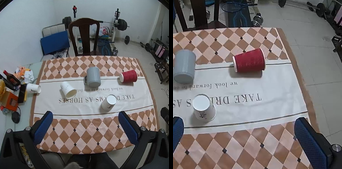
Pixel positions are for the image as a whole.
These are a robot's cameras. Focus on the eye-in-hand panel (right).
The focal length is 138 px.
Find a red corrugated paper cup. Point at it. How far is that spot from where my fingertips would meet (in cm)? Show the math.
Where the fingertips would meet: pixel (239, 117), depth ~ 12.9 cm
Red corrugated paper cup: pixel (249, 61), depth ~ 49.8 cm
Forward = object depth - fingertip depth = 49.8 - 12.9 = 36.9 cm
Right of the fingertips ~ 3.8 cm
Down from the fingertips ~ -10.2 cm
Straight-line distance = sqrt(forward**2 + right**2 + down**2) = sqrt(36.9**2 + 3.8**2 + (-10.2)**2) = 38.5 cm
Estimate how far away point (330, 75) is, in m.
1.519
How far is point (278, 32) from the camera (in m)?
0.699
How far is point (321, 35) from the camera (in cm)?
194.7
